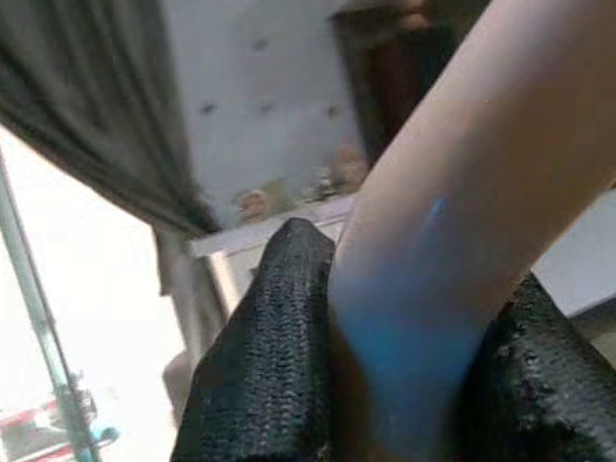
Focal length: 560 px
### Report the depth value at the surface at (x=345, y=376). (in cm)
Roughly 6.8 centimetres

### Point to a beige broom handle, then give the depth in cm.
(x=498, y=171), 6.0 centimetres

